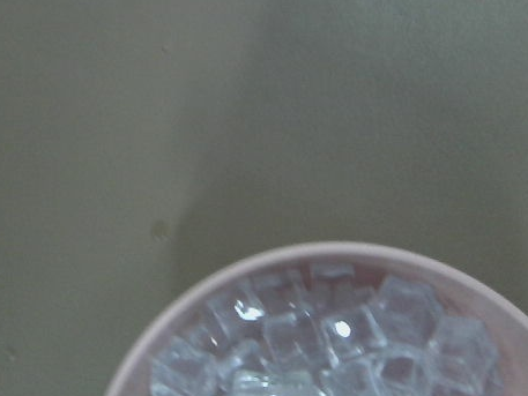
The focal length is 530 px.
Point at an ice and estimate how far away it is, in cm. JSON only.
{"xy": [407, 307], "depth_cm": 23.9}
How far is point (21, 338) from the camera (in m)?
0.308
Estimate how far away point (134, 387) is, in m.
0.232
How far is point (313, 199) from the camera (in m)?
0.304
